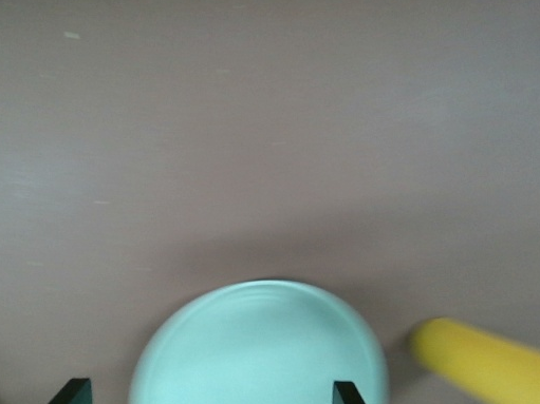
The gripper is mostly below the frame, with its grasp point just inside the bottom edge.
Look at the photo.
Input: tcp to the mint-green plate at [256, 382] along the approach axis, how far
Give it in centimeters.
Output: 17.4
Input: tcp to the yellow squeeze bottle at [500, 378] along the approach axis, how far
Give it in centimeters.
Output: 9.7
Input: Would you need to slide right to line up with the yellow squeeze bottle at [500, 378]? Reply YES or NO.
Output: YES
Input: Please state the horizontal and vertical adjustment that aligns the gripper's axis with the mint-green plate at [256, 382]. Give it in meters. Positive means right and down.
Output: 0.023, 0.081
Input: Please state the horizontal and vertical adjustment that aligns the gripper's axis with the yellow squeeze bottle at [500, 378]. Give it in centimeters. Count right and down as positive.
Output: 18.0, 4.2
